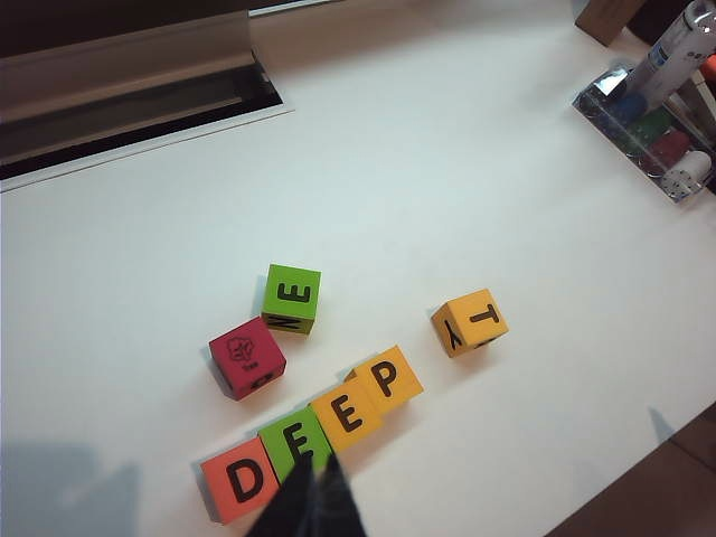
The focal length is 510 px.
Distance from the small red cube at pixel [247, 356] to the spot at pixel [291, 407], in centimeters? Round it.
8 centimeters
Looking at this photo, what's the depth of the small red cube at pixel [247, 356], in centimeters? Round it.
45 centimeters
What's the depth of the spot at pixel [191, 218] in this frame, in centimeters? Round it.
55 centimeters
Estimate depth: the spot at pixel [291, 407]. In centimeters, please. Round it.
49 centimeters
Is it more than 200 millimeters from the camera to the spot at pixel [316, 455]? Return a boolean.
true
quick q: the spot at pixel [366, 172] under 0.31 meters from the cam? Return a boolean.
false
